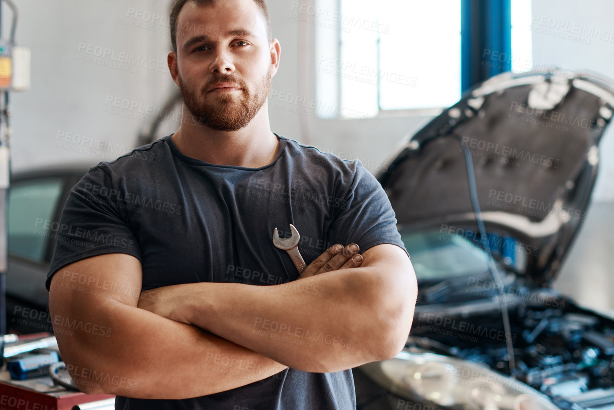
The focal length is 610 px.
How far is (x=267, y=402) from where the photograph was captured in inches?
45.8

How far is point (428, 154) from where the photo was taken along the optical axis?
2.32 m

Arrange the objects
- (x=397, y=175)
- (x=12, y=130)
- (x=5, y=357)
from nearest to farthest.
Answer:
(x=5, y=357)
(x=397, y=175)
(x=12, y=130)

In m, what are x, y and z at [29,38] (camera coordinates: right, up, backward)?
(-2.34, 1.40, -5.10)

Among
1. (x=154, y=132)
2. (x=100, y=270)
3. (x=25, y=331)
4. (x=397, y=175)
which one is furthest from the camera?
(x=154, y=132)

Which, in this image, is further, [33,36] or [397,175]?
[33,36]

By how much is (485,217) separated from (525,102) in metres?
0.49

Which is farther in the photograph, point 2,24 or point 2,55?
point 2,24

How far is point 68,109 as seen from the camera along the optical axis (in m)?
5.44

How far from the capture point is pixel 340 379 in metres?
1.26

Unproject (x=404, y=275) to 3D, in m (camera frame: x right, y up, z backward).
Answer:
(0.19, -0.14, -1.19)

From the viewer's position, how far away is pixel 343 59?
5.51 m

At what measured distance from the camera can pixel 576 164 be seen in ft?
8.54

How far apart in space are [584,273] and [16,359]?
3.90 meters

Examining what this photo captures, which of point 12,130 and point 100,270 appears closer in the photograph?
point 100,270

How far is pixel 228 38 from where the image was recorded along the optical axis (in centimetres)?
125

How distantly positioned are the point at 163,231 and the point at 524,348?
6.77 feet

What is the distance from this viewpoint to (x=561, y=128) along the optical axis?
254 centimetres

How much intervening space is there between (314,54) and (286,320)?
15.1 feet

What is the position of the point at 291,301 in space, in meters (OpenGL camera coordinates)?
(-0.03, -0.18, -1.11)

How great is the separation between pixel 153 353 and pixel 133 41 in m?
5.46

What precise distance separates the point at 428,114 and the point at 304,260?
390cm

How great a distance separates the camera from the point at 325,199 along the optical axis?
1272 millimetres
